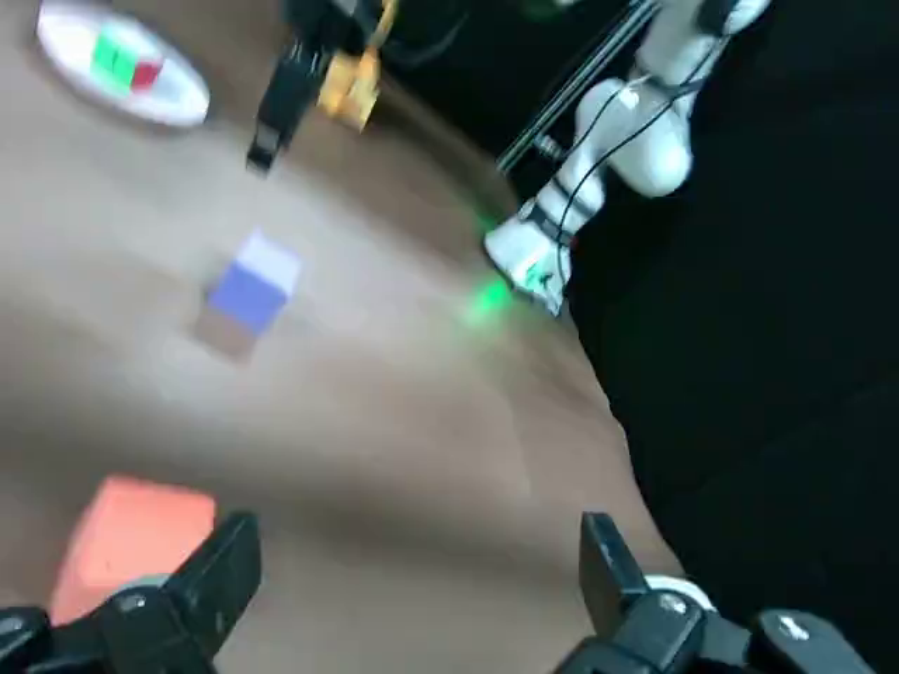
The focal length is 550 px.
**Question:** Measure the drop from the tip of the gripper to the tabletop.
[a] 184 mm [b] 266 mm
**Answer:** b

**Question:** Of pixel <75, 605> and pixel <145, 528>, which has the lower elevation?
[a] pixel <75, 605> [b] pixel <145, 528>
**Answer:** a

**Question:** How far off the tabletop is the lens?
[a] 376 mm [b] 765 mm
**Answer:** a

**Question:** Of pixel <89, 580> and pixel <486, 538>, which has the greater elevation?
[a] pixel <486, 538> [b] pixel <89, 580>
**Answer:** b

